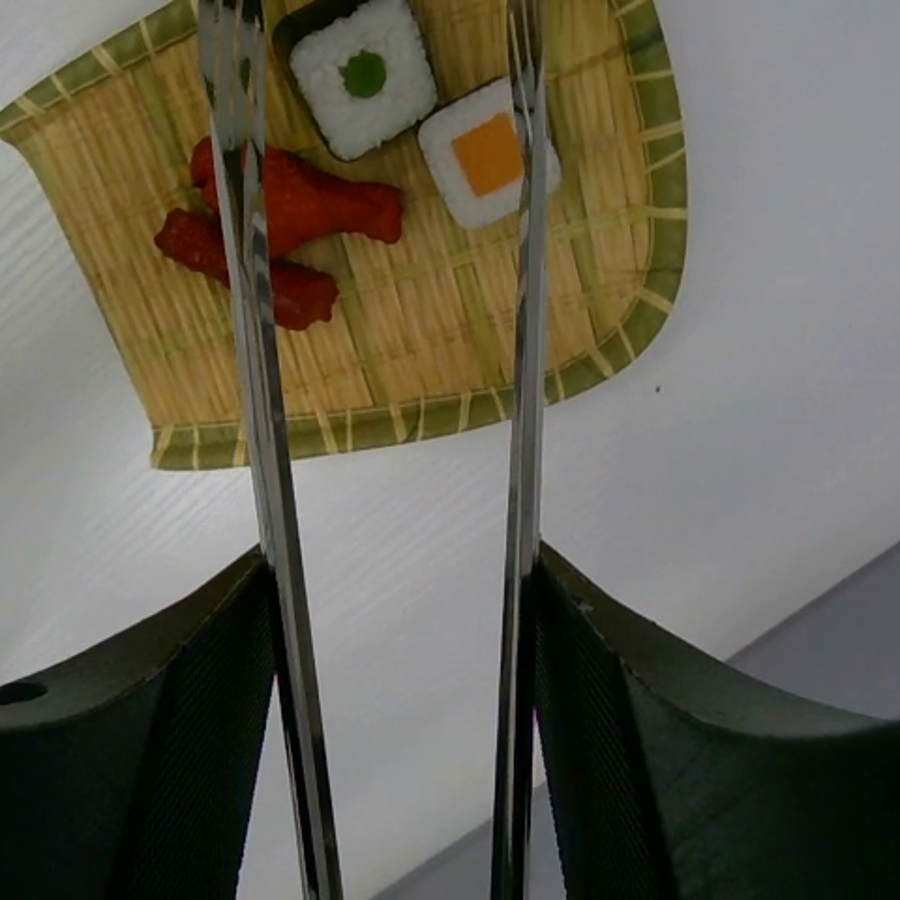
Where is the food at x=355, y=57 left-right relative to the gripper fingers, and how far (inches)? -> 0.6in left.
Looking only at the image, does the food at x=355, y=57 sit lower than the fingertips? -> No.
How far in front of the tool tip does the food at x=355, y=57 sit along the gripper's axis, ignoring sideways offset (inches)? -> 6.1in.
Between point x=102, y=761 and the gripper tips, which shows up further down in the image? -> Point x=102, y=761.
